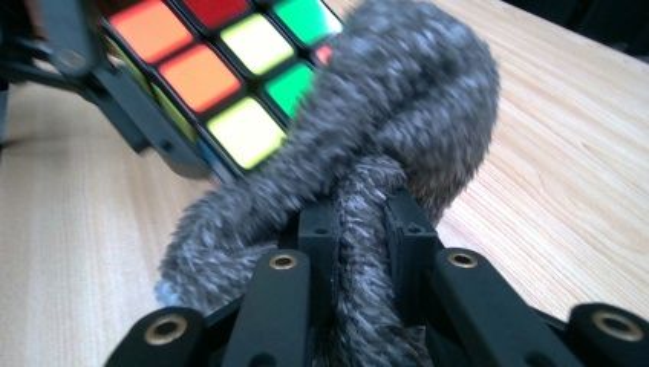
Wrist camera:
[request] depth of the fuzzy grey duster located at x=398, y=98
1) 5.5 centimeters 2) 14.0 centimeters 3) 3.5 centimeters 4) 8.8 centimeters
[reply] 4
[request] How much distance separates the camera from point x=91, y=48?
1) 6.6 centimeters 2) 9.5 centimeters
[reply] 2
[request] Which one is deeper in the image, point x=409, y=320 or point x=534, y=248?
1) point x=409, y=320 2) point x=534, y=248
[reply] 2
